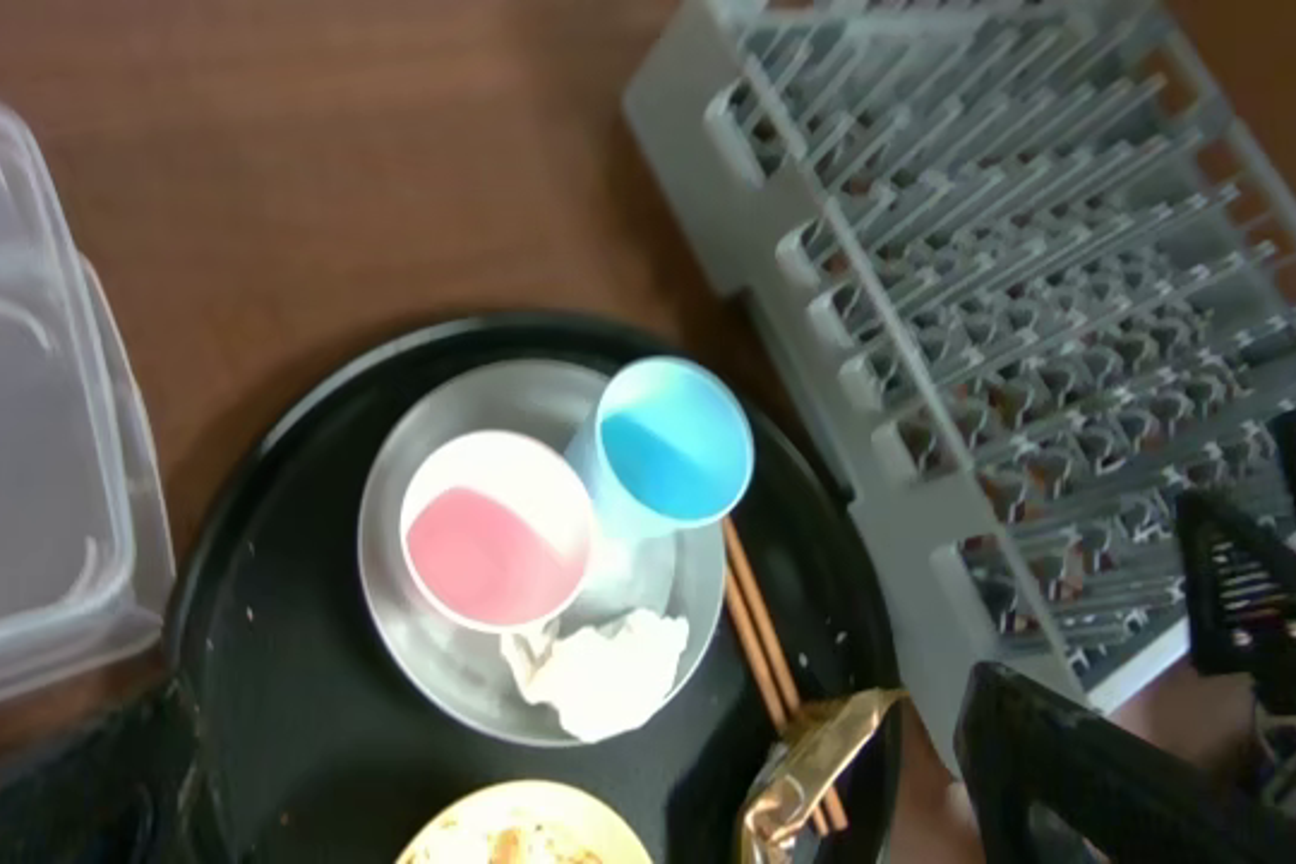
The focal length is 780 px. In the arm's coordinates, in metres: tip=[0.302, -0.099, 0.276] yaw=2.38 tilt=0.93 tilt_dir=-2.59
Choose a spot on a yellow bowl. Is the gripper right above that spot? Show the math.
Yellow bowl: pixel (517, 805)
Spot straight below the gripper: (366, 761)
Gap right in the image ≈ 0.057 m
Gap up in the image ≈ -0.016 m
Image right, in the arm's axes = (cos(yaw), sin(yaw)) = (cos(2.38), sin(2.38)) = (-0.724, 0.690)
Image up, in the arm's axes = (-sin(yaw), cos(yaw)) = (-0.690, -0.724)
Move = gap right · image right + gap up · image up = 0.057 · (-0.724, 0.690) + (-0.016) · (-0.690, -0.724) = (-0.030, 0.051) m
New position = tip + move = (0.302, -0.099) + (-0.030, 0.051) = (0.272, -0.048) m
Distance to move = √((-0.030)² + 0.051²) = 0.059 m
Lined up (within 0.02 m)? 0.059 ≥ 0.02, so no
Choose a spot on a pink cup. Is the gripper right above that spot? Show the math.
Pink cup: pixel (495, 502)
Spot straight below the gripper: (366, 761)
Gap right in the image ≈ 0.031 m
Gap up in the image ≈ 0.094 m
Image right, in the arm's axes = (cos(yaw), sin(yaw)) = (cos(2.38), sin(2.38)) = (-0.724, 0.690)
Image up, in the arm's axes = (-sin(yaw), cos(yaw)) = (-0.690, -0.724)
Move = gap right · image right + gap up · image up = 0.031 · (-0.724, 0.690) + 0.094 · (-0.690, -0.724) = (-0.087, -0.047) m
New position = tip + move = (0.302, -0.099) + (-0.087, -0.047) = (0.215, -0.146) m
Distance to move = √((-0.087)² + (-0.047)²) = 0.099 m
Lined up (within 0.02 m)? 0.099 ≥ 0.02, so no
